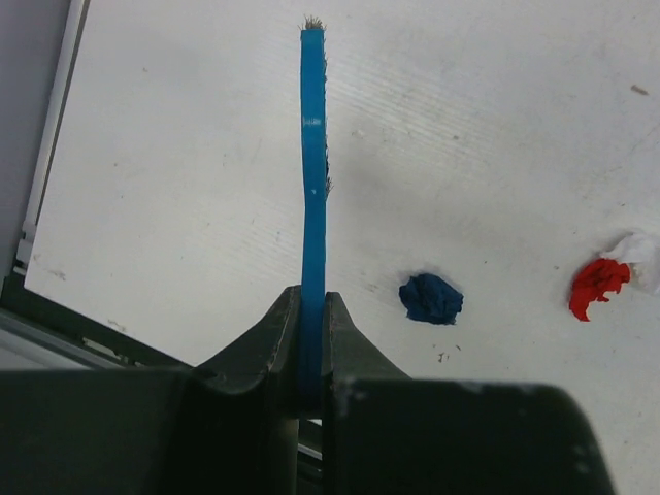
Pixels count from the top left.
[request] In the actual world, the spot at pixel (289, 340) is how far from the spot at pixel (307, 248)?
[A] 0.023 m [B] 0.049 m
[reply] B
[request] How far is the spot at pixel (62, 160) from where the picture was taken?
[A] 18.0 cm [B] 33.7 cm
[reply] B
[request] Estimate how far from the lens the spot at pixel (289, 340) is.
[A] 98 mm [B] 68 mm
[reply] A
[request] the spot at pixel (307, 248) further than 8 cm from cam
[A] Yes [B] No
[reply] A
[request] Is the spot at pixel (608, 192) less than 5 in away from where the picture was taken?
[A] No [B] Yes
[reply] A
